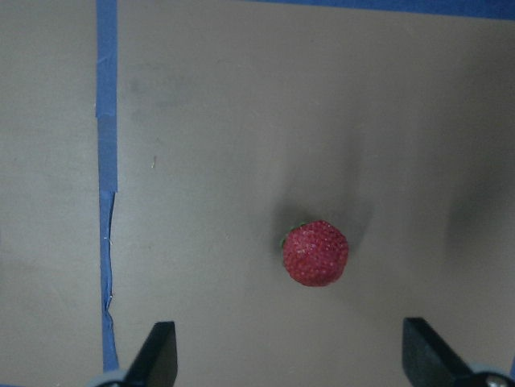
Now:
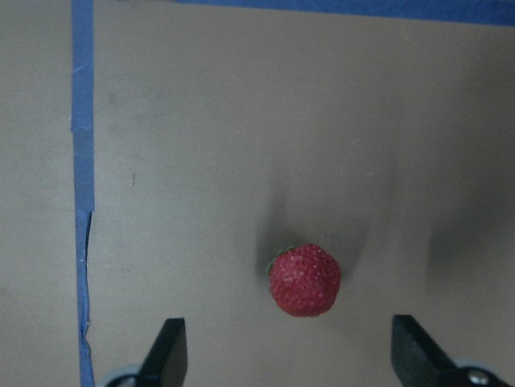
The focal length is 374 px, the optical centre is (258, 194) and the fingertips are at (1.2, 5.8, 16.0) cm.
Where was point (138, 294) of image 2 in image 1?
[158, 269]
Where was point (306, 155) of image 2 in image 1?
[315, 139]
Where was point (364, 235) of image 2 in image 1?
[370, 212]
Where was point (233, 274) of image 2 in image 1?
[247, 249]
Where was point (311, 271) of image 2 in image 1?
[322, 244]
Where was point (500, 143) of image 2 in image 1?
[498, 128]
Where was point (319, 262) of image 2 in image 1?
[329, 236]
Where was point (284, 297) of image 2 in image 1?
[297, 267]
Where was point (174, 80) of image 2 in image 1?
[193, 69]
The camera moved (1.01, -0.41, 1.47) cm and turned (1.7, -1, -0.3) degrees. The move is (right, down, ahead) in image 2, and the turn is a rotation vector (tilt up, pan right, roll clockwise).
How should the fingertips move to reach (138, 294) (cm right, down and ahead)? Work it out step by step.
Same point in image 1: (158, 269)
Lens distortion: small
With the camera's turn undone = (158, 269) rotated by (-1.7, 1, 0.3) degrees = (164, 280)
Parallax in x = 164 − 138 = 26 px
Pixels from centre = 164 − 258 = -94 px
Depth = (focal length × move right − pixels from centre × move ahead) / parallax = (374 × 1.01 − (-94) × 1.47) / 26 = (377.74 − (-138.18)) / 26 = 515.92 / 26 = 19.8 cm
Right of the camera = (x − centre x) × depth / focal length = (138 − 258) × 19.8 / 374 = -6.4 cm
Down from the camera = (y − centre y) × depth / focal length = (294 − 194) × 19.8 / 374 = 5.3 cm
Offset = (right, down, depth) − fingertips = (-6.4, 5.3, 19.8) − (1.2, 5.8, 16.0) = (-7.6, -0.5, 3.8) cm
Between the fingers? no
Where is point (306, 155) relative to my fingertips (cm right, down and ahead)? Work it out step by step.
Same point in image 1: (315, 139)
Lens distortion: small
With the camera's turn undone = (315, 139) rotated by (-1.7, 1, 0.3) degrees = (322, 150)
Parallax in x = 322 − 306 = 16 px
Pixels from centre = 322 − 258 = 64 px
Depth = (focal length × move right − pixels from centre × move ahead) / parallax = (374 × 1.01 − 64 × 1.47) / 16 = (377.74 − 94.08) / 16 = 283.66 / 16 = 17.7 cm
Right of the camera = (x − centre x) × depth / focal length = (306 − 258) × 17.7 / 374 = 2.3 cm
Down from the camera = (y − centre y) × depth / focal length = (155 − 194) × 17.7 / 374 = -1.8 cm
Offset = (right, down, depth) − fingertips = (2.3, -1.8, 17.7) − (1.2, 5.8, 16.0) = (1.1, -7.6, 1.7) cm
Between the fingers? no
